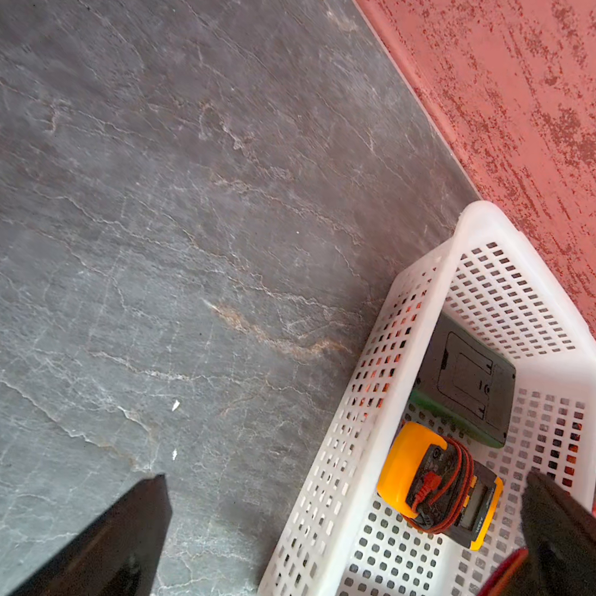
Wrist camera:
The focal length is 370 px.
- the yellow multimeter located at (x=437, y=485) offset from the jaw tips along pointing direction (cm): 13.2
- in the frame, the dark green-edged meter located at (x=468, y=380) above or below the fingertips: above
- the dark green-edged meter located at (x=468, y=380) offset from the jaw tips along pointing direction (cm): 20.9
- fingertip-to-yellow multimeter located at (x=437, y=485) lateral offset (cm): 7.6 right
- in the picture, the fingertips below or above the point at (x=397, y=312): below
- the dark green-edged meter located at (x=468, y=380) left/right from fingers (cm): 11.9 right
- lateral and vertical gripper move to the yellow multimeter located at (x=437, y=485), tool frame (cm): 7.6 right; 17.7 down
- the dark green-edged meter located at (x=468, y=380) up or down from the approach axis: down
